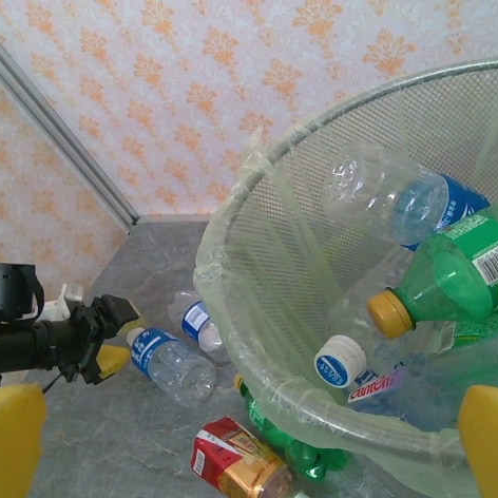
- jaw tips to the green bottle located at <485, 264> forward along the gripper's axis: 151 mm
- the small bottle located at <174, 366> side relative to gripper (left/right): left
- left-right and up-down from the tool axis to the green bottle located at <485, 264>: right by 141 mm, down by 44 mm
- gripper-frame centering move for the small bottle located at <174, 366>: left by 97 mm, down by 281 mm
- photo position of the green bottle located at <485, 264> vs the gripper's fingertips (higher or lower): higher
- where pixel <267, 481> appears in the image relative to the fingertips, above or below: below
